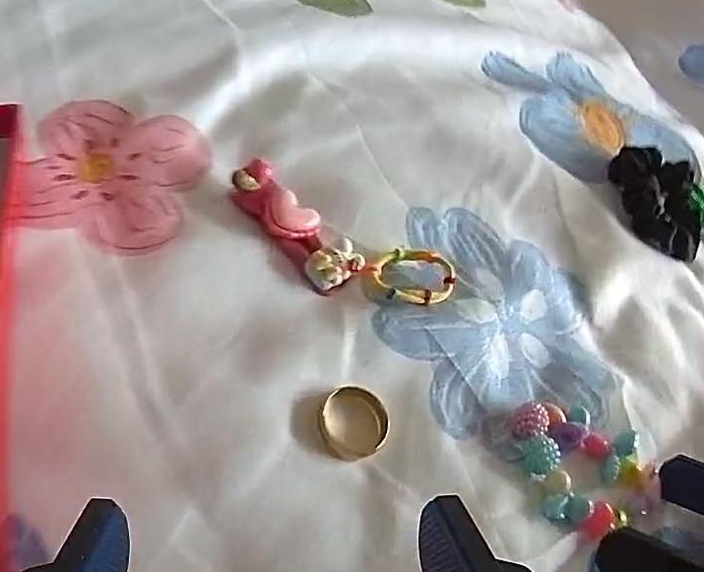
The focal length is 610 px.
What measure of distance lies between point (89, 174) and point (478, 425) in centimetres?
16.9

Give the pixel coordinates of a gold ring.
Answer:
[352,421]

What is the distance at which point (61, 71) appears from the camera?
233mm

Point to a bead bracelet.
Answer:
(574, 468)

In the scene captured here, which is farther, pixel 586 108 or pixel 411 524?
pixel 586 108

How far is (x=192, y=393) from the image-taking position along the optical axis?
6.87 inches

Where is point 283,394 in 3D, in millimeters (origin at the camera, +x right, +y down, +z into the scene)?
(-21, 33, 184)

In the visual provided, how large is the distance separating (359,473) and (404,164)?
14.2 cm

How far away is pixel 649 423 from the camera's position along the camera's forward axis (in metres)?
0.228

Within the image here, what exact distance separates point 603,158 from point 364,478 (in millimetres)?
258

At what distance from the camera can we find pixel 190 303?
0.635 feet

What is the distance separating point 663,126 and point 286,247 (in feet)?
1.097

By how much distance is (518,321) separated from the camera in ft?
0.776

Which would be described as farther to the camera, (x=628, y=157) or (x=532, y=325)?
(x=628, y=157)

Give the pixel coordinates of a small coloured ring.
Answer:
[382,289]

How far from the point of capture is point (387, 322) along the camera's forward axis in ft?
0.696

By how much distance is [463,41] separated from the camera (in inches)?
14.38

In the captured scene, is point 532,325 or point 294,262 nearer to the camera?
point 294,262

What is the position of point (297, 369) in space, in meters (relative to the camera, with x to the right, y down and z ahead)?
(-0.017, 0.027, 0.191)

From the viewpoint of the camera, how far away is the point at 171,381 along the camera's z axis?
0.175 m
